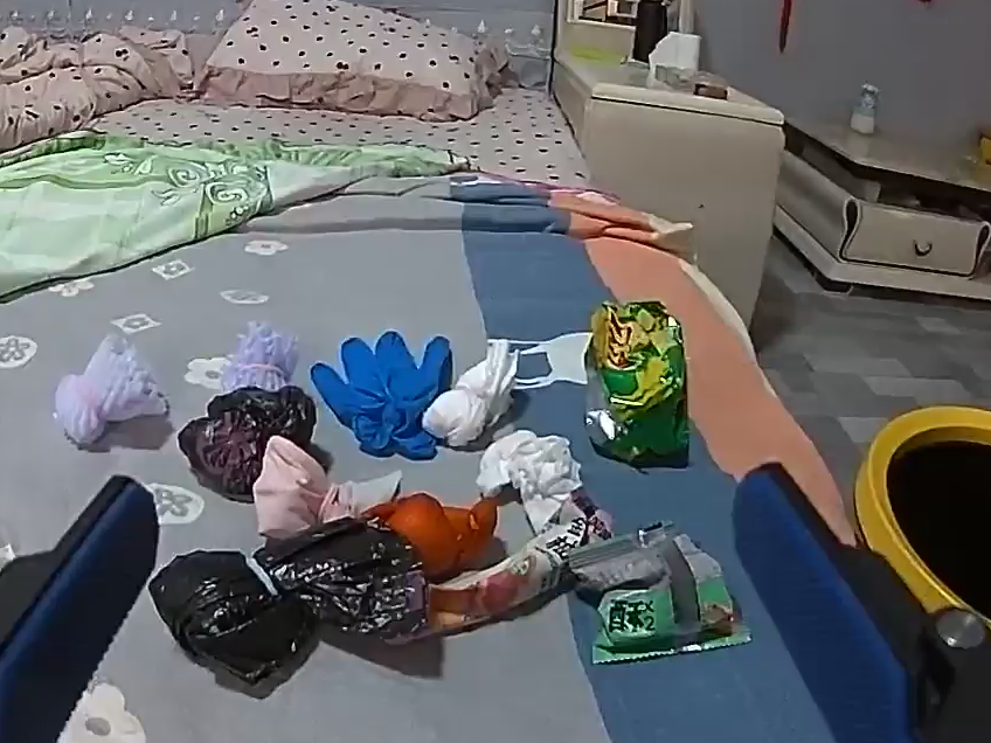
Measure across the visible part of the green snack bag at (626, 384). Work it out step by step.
Real size ~ 6.2 cm
Edge pixels: (591, 387), (686, 381)
Apparent size = sqrt((686 - 591)**2 + (387 - 381)**2) = 95 px
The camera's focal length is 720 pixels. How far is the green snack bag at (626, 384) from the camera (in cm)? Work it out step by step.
Distance = focal length * real size / apparent size = 720 * 6.2 / 95 = 47.0 cm
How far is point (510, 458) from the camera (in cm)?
41.1
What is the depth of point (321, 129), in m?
1.612
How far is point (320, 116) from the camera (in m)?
1.758
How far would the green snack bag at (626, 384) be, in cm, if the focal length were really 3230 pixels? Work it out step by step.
Distance = focal length * real size / apparent size = 3230 * 6.2 / 95 = 210.8 cm
